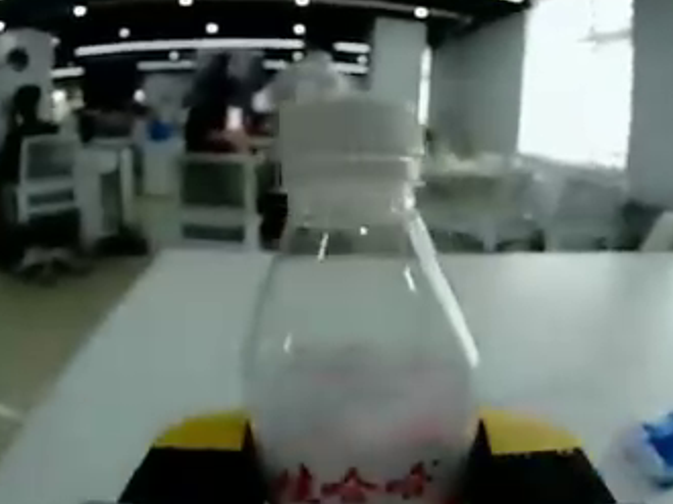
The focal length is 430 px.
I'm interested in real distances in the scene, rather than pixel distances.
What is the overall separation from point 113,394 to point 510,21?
202.79 inches

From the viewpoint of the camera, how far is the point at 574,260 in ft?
3.560

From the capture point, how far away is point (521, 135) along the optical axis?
419.3cm

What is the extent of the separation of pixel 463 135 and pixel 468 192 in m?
2.494

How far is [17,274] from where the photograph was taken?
2579 mm

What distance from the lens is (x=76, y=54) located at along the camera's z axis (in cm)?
442.1

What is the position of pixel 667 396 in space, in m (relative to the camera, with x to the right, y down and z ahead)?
(0.462, 0.215, 0.454)

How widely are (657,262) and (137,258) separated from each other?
11.612 ft

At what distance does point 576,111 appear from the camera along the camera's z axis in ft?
10.793

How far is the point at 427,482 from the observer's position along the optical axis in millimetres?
79

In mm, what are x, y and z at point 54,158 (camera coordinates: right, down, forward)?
(-1787, -556, 2258)

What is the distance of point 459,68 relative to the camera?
18.000 ft

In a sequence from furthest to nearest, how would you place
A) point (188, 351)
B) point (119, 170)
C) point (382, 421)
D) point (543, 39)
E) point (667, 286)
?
point (543, 39) → point (119, 170) → point (667, 286) → point (188, 351) → point (382, 421)

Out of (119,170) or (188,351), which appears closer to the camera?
(188,351)

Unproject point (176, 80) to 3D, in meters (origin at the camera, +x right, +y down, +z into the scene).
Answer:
(-2.062, -2.137, 4.930)

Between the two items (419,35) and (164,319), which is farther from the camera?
(419,35)

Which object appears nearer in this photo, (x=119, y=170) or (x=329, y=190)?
(x=329, y=190)

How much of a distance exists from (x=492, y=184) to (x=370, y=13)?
346.5cm

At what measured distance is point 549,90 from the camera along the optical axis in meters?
3.637

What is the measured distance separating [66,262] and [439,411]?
322.5 centimetres

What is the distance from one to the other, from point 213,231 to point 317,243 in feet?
7.334

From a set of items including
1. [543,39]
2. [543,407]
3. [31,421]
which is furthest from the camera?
[543,39]

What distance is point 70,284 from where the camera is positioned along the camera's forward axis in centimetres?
267.3
